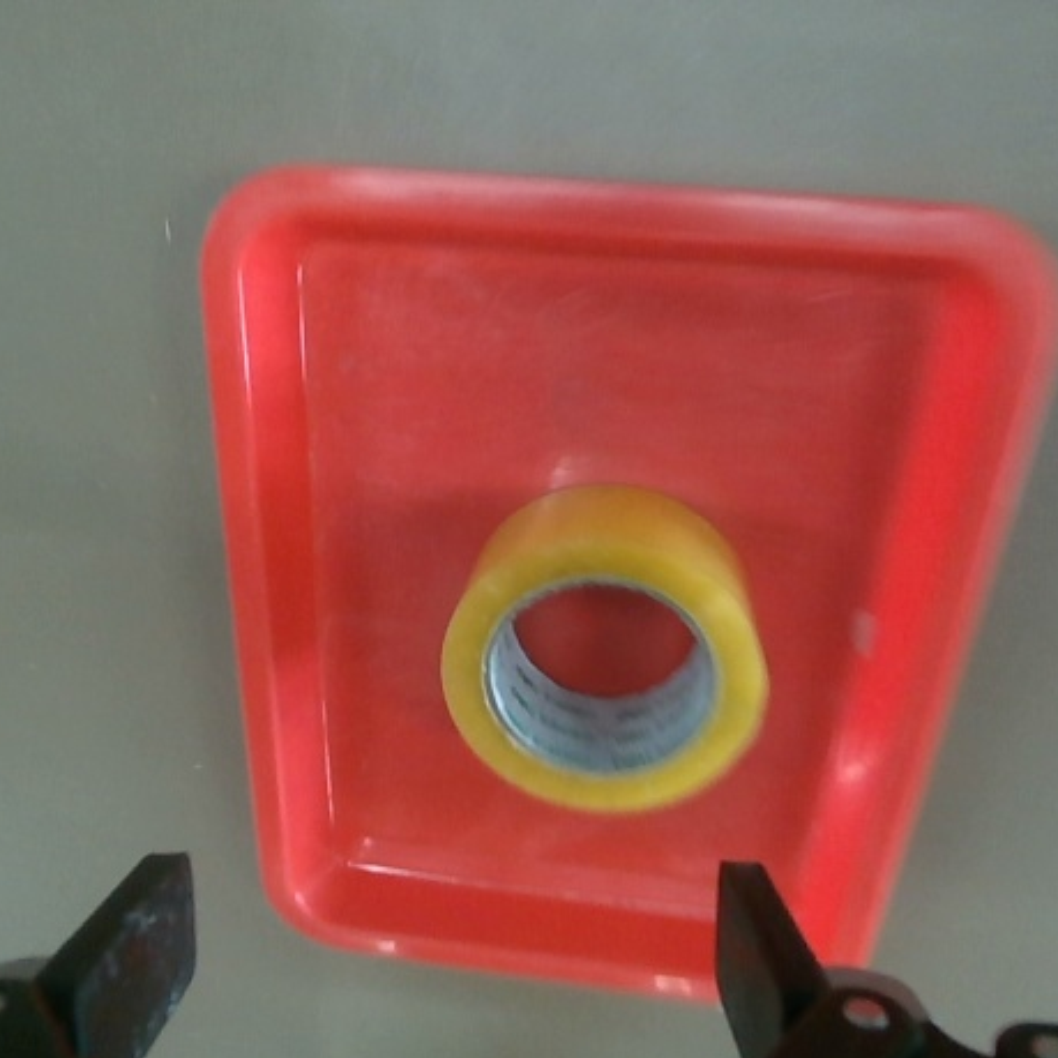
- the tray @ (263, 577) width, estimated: 26.5 cm
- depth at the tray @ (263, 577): 33.2 cm
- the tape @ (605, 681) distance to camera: 36.6 cm
